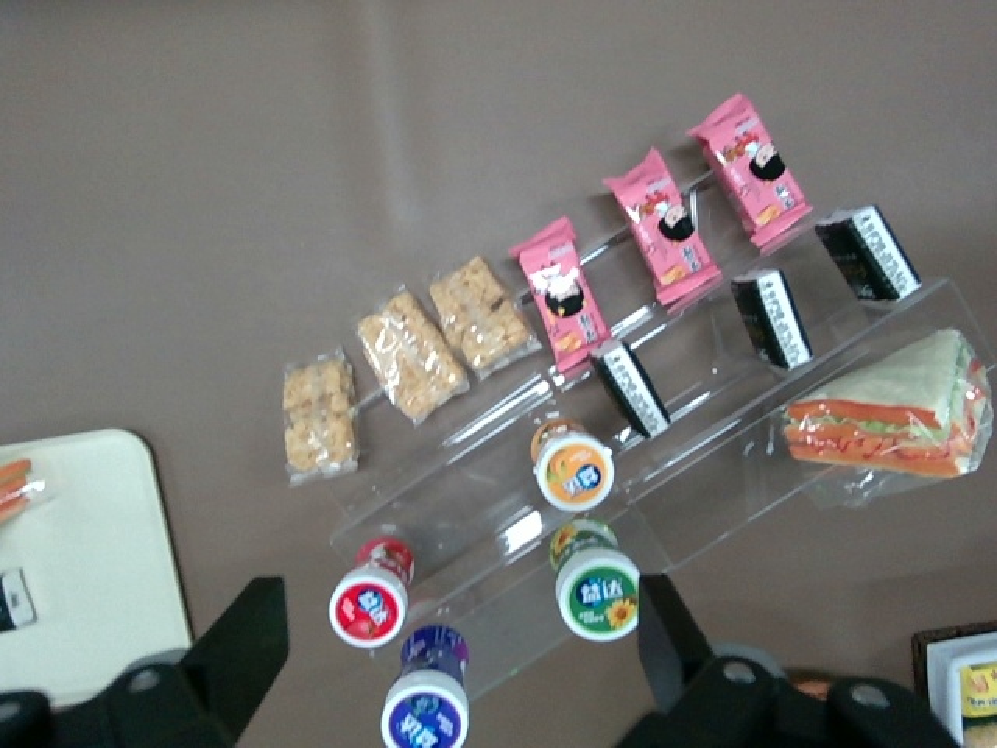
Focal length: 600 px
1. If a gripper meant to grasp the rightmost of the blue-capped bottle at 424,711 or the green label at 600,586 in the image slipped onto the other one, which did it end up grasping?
The blue-capped bottle
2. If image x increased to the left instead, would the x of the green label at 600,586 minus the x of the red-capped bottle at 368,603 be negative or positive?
Negative
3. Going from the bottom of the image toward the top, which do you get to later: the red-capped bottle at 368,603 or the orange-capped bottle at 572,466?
The orange-capped bottle
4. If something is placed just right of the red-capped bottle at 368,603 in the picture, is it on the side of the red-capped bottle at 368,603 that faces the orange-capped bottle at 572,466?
Yes
